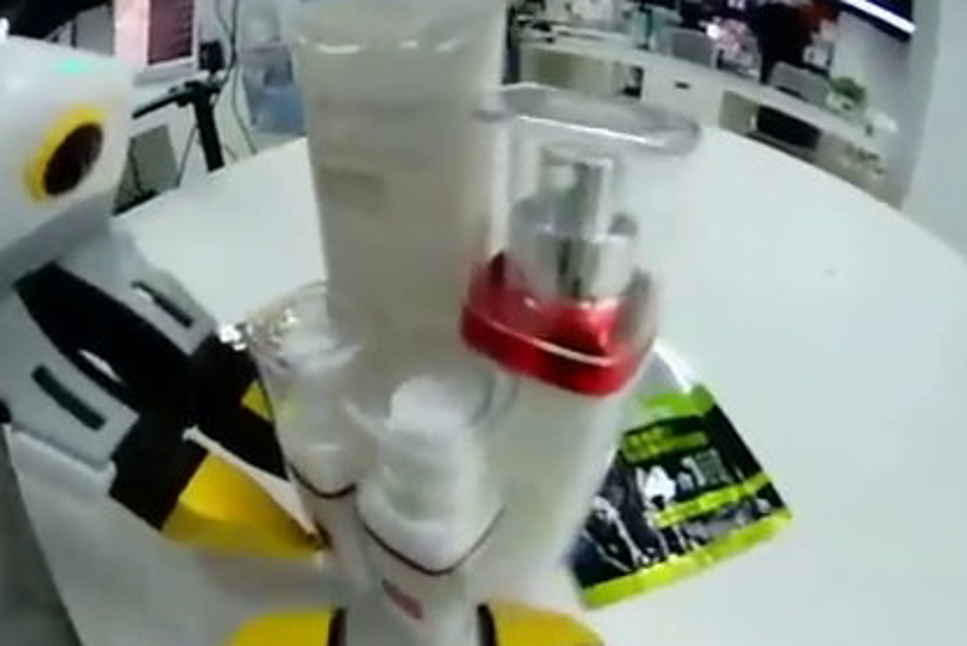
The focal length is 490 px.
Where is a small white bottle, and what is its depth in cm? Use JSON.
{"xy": [429, 495], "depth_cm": 9.1}
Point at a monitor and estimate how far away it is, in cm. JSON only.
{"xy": [171, 5], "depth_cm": 48.0}
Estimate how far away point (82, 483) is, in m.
0.105
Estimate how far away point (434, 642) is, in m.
0.147
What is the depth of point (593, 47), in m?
2.013
